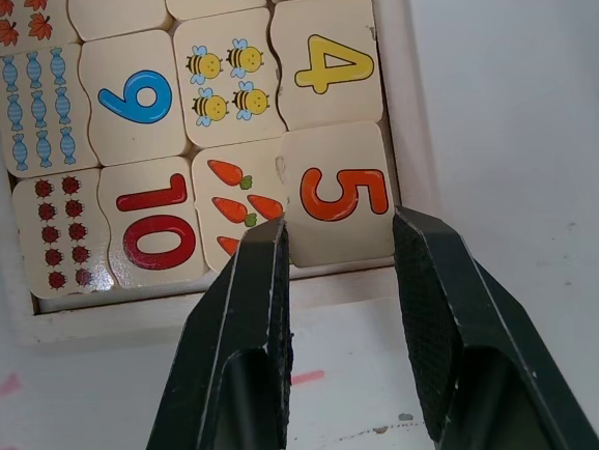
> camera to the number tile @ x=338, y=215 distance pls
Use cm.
I'd estimate 9.8 centimeters.
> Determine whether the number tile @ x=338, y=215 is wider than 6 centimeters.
No.
